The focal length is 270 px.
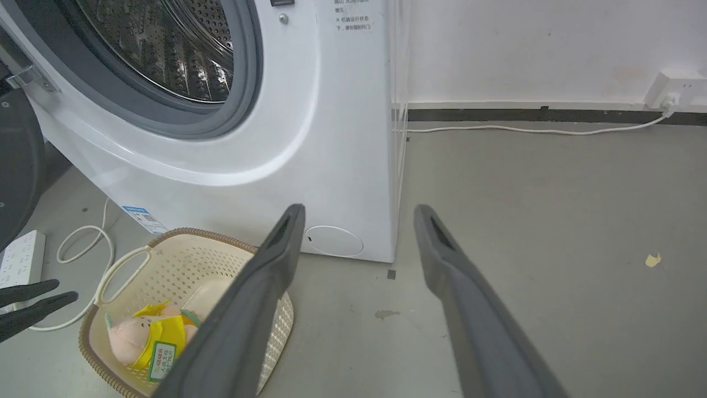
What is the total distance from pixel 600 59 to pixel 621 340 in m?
0.65

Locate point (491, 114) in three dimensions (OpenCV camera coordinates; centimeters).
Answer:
(42.9, -25.2, 81.6)

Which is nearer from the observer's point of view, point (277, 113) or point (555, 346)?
point (277, 113)

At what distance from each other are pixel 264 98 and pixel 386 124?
0.15 m

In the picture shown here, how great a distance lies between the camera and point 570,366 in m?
0.41

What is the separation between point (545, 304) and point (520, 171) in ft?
1.16

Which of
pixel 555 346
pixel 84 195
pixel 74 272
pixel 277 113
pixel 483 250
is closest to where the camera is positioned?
pixel 277 113

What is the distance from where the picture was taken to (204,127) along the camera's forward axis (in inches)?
15.19

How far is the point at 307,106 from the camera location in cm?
31.6

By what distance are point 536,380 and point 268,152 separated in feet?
1.29

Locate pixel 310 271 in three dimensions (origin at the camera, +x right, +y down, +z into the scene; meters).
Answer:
(-0.088, 0.163, 0.590)

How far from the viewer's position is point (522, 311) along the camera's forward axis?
47.9 centimetres

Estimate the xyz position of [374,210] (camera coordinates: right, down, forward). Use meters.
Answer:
(0.037, 0.022, 0.420)

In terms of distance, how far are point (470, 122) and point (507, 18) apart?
292mm

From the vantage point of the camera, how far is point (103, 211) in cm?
82.5

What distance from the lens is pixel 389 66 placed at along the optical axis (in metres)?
0.26

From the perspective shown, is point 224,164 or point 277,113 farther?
point 224,164

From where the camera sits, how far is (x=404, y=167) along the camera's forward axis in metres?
0.77

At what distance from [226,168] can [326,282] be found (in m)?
0.30

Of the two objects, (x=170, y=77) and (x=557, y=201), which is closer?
(x=170, y=77)

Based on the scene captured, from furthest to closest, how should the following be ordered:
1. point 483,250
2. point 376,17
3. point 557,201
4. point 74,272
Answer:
1. point 74,272
2. point 557,201
3. point 483,250
4. point 376,17

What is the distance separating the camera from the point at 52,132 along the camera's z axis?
1.449 feet

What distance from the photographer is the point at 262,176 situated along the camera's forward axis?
1.350 feet
